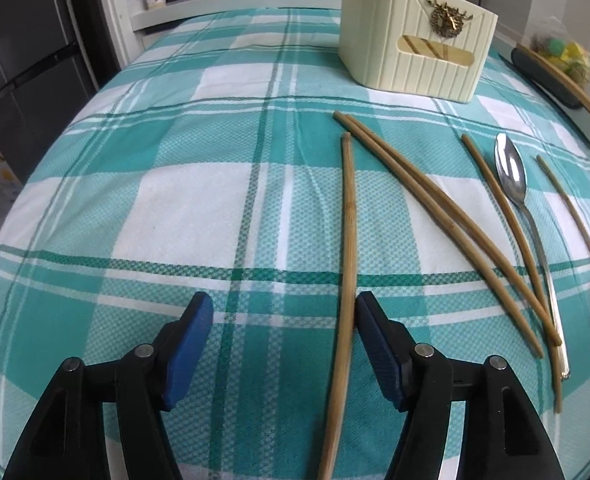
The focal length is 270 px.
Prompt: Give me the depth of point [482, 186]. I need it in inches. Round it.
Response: around 7in

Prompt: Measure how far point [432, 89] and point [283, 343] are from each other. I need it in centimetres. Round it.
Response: around 29cm

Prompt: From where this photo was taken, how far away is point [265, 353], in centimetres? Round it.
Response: around 11cm

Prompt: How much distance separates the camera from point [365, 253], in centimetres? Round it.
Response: around 14cm

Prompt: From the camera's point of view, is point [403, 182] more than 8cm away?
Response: yes

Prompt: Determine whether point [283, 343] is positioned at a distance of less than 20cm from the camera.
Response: yes

